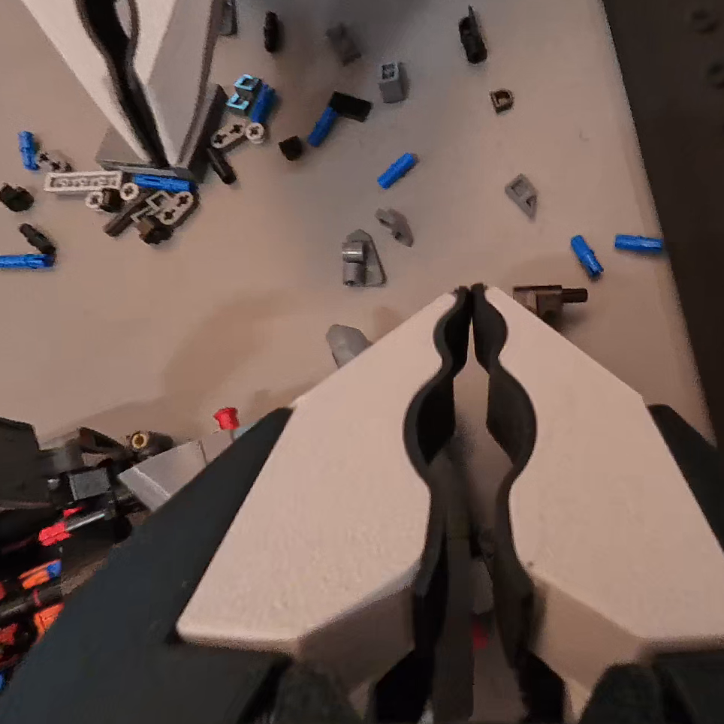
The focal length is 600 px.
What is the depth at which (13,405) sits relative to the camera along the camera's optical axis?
0.254 m

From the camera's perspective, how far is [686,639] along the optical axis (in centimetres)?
5.8

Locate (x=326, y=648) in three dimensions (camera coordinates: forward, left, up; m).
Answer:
(0.066, 0.003, -0.030)

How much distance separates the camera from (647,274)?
7.54 inches

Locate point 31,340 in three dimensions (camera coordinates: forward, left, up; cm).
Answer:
(25.9, 12.0, 0.9)

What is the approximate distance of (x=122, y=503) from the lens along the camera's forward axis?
182mm

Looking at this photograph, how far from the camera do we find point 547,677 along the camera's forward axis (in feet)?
0.561

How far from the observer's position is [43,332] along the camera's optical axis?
0.846 ft

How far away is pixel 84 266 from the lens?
0.260m

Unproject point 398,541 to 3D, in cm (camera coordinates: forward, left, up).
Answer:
(7.4, -0.5, -2.2)

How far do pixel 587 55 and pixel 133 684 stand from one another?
0.239 m

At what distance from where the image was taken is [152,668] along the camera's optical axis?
0.217ft

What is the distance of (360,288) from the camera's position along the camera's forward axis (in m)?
0.223
